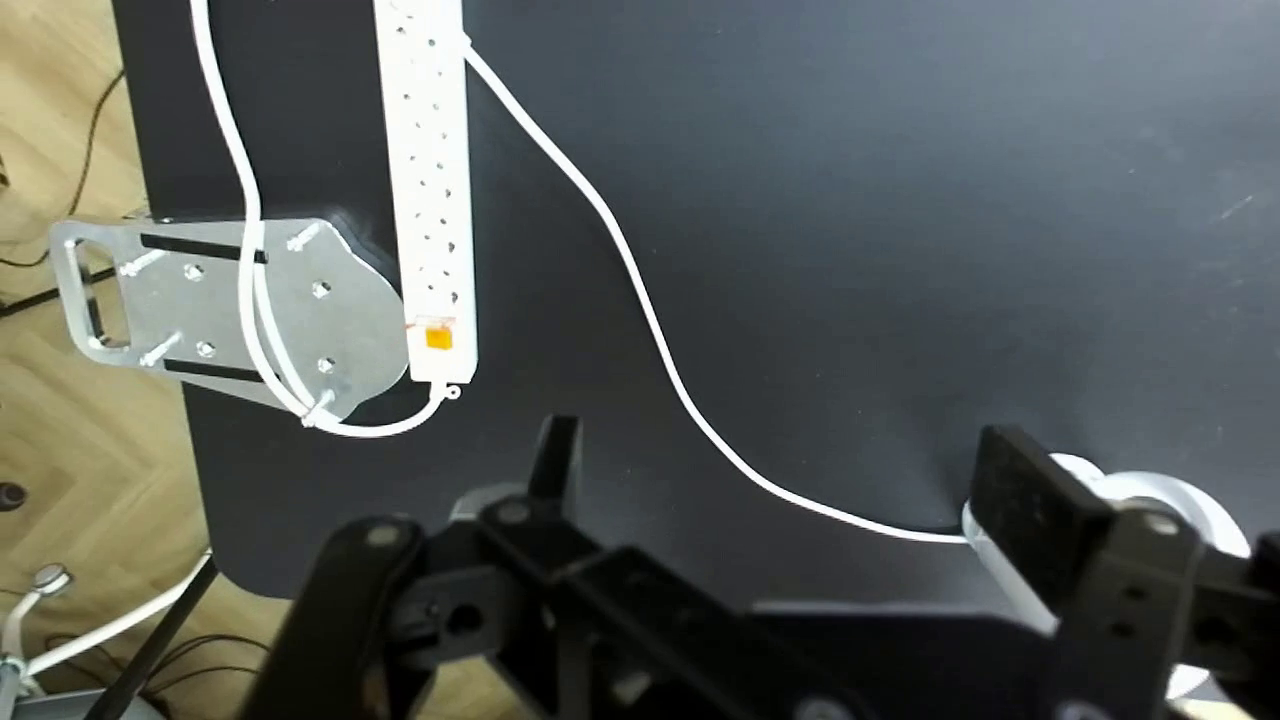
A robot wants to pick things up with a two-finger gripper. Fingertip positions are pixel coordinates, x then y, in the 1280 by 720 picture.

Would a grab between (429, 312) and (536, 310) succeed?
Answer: No

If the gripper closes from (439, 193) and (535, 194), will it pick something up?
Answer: No

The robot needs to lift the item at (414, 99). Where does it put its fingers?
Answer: [[390, 220], [485, 222]]

